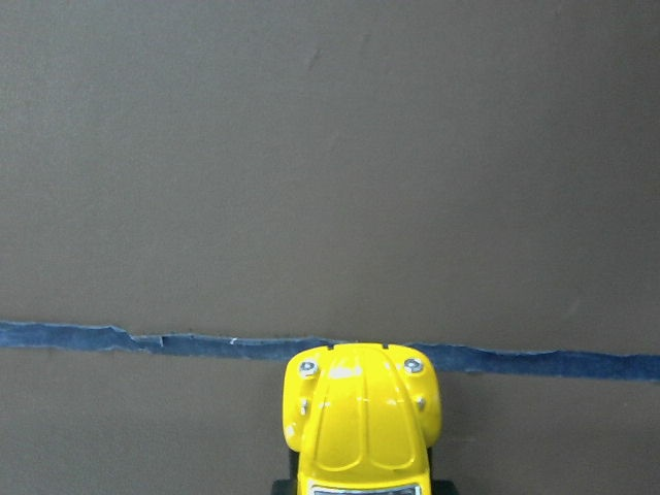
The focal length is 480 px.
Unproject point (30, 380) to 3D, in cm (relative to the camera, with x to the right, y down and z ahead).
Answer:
(-11.0, 4.8, 17.5)

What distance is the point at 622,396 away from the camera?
0.178 m

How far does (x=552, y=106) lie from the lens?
0.592 feet

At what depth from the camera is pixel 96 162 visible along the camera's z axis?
17.8 centimetres

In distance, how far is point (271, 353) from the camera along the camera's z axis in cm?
17.7

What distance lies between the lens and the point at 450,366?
177 mm

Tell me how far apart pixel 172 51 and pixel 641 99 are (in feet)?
0.583

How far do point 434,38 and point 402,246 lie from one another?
0.260 feet

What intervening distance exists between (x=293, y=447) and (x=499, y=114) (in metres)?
0.137

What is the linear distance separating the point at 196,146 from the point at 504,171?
0.379 feet

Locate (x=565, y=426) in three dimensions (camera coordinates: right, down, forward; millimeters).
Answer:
(87, 65, 177)

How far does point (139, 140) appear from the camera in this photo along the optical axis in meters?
0.178

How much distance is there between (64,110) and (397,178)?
127 millimetres

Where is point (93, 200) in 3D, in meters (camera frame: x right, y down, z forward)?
(-0.088, -0.018, 0.178)

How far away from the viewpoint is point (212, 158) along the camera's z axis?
0.179 meters

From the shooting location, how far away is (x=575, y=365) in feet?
0.584

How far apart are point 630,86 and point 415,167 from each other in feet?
0.288

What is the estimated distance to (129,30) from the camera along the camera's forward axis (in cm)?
17.9
